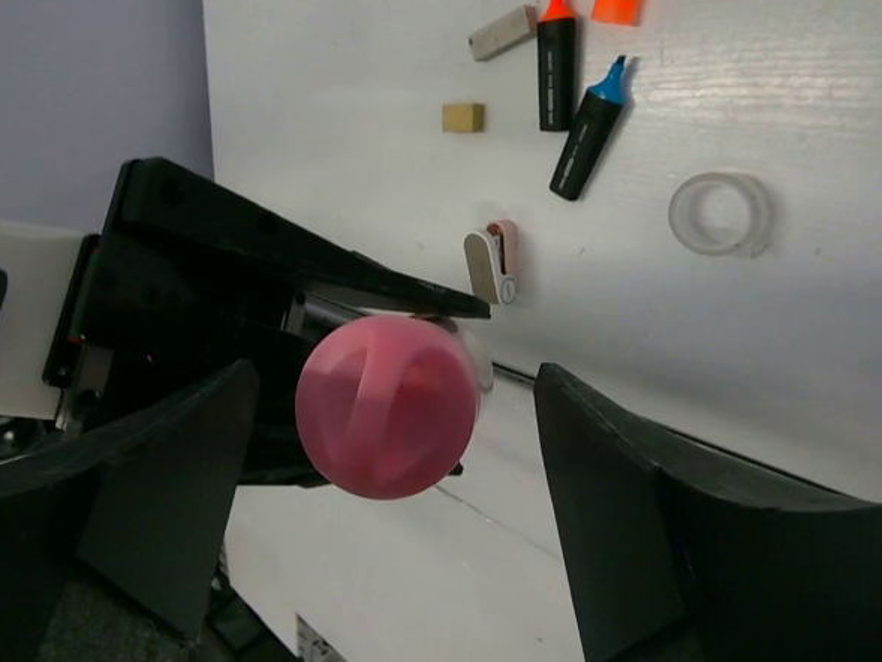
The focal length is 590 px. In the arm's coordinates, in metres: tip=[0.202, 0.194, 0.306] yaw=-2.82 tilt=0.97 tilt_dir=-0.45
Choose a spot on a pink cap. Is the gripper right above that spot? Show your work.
Pink cap: pixel (385, 409)
Spot straight below the gripper: (392, 373)
Offset right in the image ≈ 0.014 m
Offset up in the image ≈ 0.000 m
Image right, in the arm's axes = (cos(yaw), sin(yaw)) = (cos(-2.82), sin(-2.82)) = (-0.949, -0.316)
Image up, in the arm's axes = (-sin(yaw), cos(yaw)) = (0.316, -0.949)
Move = offset right × image right + offset up × image up = 0.014 × (-0.949, -0.316) + 0.000 × (0.316, -0.949) = (-0.013, -0.004) m
Goal = tip + move = (0.202, 0.194) + (-0.013, -0.004) = (0.189, 0.190) m
Distance to move = √((-0.013)² + (-0.004)²) = 0.014 m
Lined up (within 0.02 m)? 0.014 < 0.02, so yes
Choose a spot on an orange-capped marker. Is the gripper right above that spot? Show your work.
Orange-capped marker: pixel (553, 56)
Spot straight below the gripper: (392, 373)
Offset right in the image ≈ -0.141 m (measured parallel to the ground, though from here the point appears right of the landing spot)
Offset up in the image ≈ 0.115 m
Image right, in the arm's axes = (cos(yaw), sin(yaw)) = (cos(-2.82), sin(-2.82)) = (-0.949, -0.316)
Image up, in the arm's axes = (-sin(yaw), cos(yaw)) = (0.316, -0.949)
Move = offset right × image right + offset up × image up = -0.141 × (-0.949, -0.316) + 0.115 × (0.316, -0.949) = (0.170, -0.065) m
Goal = tip + move = (0.202, 0.194) + (0.170, -0.065) = (0.372, 0.129) m
Distance to move = √(0.170² + (-0.065)²) = 0.182 m
Lined up (within 0.02 m)? 0.182 ≥ 0.02, so no
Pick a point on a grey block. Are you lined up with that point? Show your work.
Grey block: pixel (503, 33)
Spot straight below the gripper: (392, 373)
Offset right in the image ≈ -0.187 m (measured parallel to the ground, though from here the point appears right of the landing spot)
Offset up in the image ≈ 0.136 m
Image right, in the arm's axes = (cos(yaw), sin(yaw)) = (cos(-2.82), sin(-2.82)) = (-0.949, -0.316)
Image up, in the arm's axes = (-sin(yaw), cos(yaw)) = (0.316, -0.949)
Move = offset right × image right + offset up × image up = -0.187 × (-0.949, -0.316) + 0.136 × (0.316, -0.949) = (0.220, -0.070) m
Goal = tip + move = (0.202, 0.194) + (0.220, -0.070) = (0.422, 0.124) m
Distance to move = √(0.220² + (-0.070)²) = 0.231 m
Lined up (within 0.02 m)? 0.231 ≥ 0.02, so no
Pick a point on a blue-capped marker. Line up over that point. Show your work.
Blue-capped marker: pixel (586, 129)
Spot straight below the gripper: (392, 373)
Offset right in the image ≈ -0.113 m (measured parallel to the ground, though from here the point appears right of the landing spot)
Offset up in the image ≈ 0.067 m
Image right, in the arm's axes = (cos(yaw), sin(yaw)) = (cos(-2.82), sin(-2.82)) = (-0.949, -0.316)
Image up, in the arm's axes = (-sin(yaw), cos(yaw)) = (0.316, -0.949)
Move = offset right × image right + offset up × image up = -0.113 × (-0.949, -0.316) + 0.067 × (0.316, -0.949) = (0.128, -0.028) m
Goal = tip + move = (0.202, 0.194) + (0.128, -0.028) = (0.330, 0.166) m
Distance to move = √(0.128² + (-0.028)²) = 0.131 m
Lined up already (within 0.02 m)? 0.131 ≥ 0.02, so no
